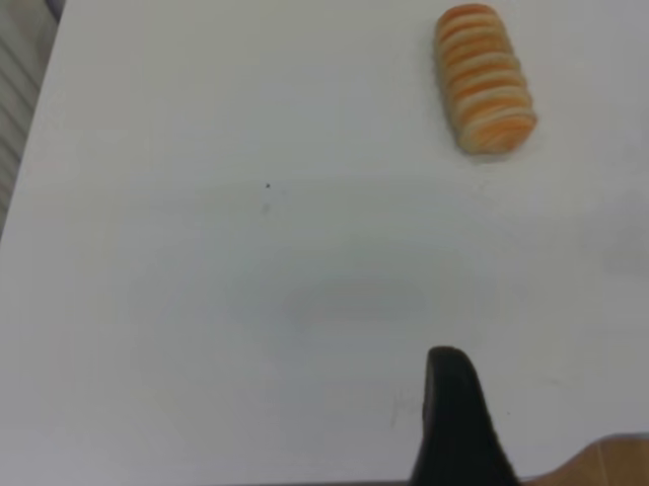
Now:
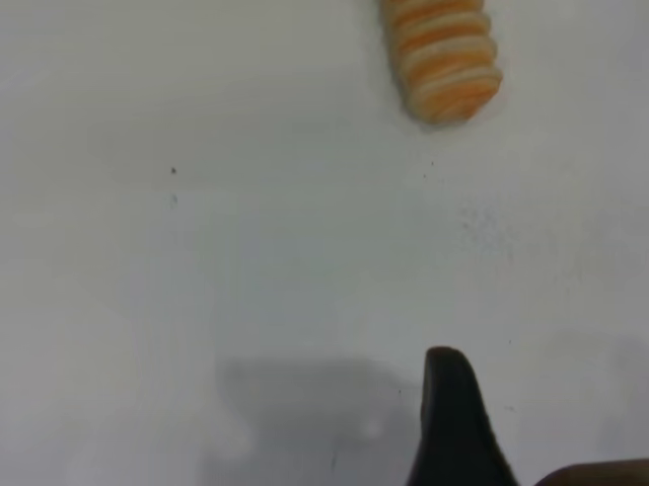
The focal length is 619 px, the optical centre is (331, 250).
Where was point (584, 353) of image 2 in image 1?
[618, 341]
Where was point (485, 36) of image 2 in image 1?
[523, 89]
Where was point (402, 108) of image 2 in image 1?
[454, 146]
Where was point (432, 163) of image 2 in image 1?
[480, 186]
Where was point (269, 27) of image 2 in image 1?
[350, 88]
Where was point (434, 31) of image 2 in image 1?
[482, 83]
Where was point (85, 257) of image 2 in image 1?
[191, 244]
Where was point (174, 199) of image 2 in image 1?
[267, 204]
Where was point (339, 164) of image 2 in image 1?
[402, 184]
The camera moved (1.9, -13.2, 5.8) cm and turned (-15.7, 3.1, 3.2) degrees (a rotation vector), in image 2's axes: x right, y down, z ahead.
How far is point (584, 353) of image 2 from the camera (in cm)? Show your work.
Match in image 1: (618, 341)
Lens distortion: small
Corrected for the turn = (618, 341) rotated by (15.7, -3.1, -3.2) degrees = (578, 155)
Shift in y = 155 − 353 = -198 px
Pixels from centre = 155 − 250 = -95 px
Depth = (focal length × move down − pixels from centre × move ahead) / shift = (619 × (-13.2) − (-95) × 5.8) / (-198) = (-8170.8 − (-551)) / (-198) = -7619.8 / (-198) = 38.5 cm
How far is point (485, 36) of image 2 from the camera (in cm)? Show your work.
Match in image 1: (523, 89)
Lens distortion: small
Corrected for the turn = (523, 89) rotated by (15.7, -3.1, -3.2) degrees = (492, -118)
Shift in y = -118 − 36 = -154 px
Pixels from centre = -118 − 250 = -368 px
Depth = (focal length × move down − pixels from centre × move ahead) / shift = (619 × (-13.2) − (-368) × 5.8) / (-154) = (-8170.8 − (-2134.4)) / (-154) = -6036.4 / (-154) = 39.2 cm
